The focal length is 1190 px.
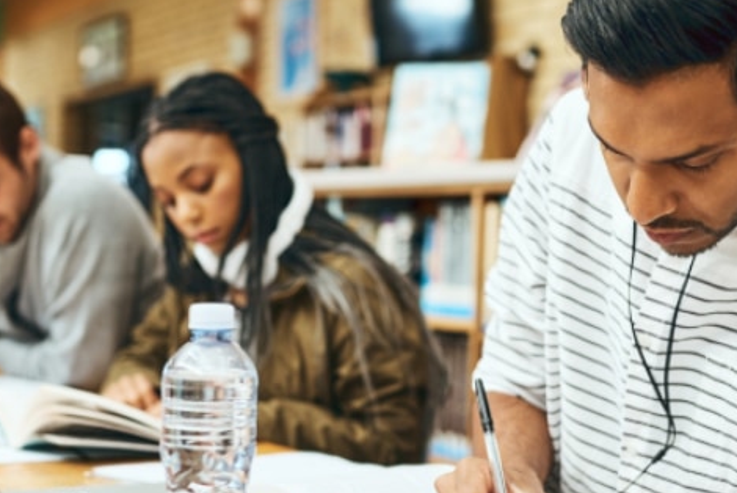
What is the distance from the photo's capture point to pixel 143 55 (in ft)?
28.1

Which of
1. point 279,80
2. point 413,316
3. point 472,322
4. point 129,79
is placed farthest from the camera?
point 129,79

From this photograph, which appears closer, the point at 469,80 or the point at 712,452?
the point at 712,452

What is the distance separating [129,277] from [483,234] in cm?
107

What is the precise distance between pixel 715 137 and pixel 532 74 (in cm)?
406

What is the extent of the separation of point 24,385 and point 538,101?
11.2 ft

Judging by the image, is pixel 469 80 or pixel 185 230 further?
pixel 469 80

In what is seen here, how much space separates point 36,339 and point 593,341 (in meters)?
1.64

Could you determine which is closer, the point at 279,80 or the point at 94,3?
the point at 279,80

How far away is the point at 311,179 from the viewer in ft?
12.8

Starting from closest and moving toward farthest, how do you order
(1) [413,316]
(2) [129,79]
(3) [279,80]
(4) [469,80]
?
(1) [413,316] < (4) [469,80] < (3) [279,80] < (2) [129,79]

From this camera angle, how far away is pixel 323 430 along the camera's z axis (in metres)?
1.79

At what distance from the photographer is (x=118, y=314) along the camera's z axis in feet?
8.06

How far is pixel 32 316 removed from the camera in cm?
265

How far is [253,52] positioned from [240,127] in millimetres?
5087

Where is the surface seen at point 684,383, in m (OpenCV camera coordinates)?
(0.34, 0.15, 1.25)

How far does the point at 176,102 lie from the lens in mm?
2108

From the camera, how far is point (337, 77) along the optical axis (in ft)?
19.5

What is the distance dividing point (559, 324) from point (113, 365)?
3.66ft

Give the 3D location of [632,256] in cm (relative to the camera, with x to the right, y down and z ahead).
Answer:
(29, 1, 132)

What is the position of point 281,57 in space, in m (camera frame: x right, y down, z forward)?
(-0.49, -1.08, 6.89)

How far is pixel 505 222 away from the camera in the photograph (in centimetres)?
152

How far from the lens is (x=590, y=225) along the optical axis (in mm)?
1388
